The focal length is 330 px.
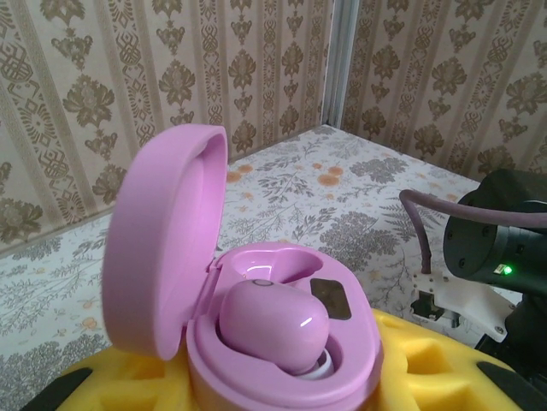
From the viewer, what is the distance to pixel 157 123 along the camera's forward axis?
557 mm

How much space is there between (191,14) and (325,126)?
0.415 m

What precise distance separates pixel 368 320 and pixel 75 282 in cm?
43.4

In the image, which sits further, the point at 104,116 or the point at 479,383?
the point at 104,116

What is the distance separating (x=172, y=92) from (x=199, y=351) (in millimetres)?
560

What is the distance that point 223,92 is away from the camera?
625 mm

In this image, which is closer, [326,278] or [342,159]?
[326,278]

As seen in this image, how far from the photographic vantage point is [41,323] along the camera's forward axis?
1.176 feet

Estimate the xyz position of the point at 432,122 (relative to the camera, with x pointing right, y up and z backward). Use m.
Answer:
(0.339, 0.182, -0.717)

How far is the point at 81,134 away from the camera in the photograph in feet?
1.567

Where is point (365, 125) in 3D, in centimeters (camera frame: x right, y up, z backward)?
(22.5, 20.4, -84.1)

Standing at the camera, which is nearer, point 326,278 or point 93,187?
point 326,278

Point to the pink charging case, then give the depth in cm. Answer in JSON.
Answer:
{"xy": [363, 337], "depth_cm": 6.5}

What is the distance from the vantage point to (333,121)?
87.9 centimetres

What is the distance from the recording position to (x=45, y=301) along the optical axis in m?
0.381

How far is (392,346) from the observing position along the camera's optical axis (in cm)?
6.6

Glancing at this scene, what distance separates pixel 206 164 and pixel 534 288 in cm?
20.4

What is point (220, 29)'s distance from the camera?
565mm
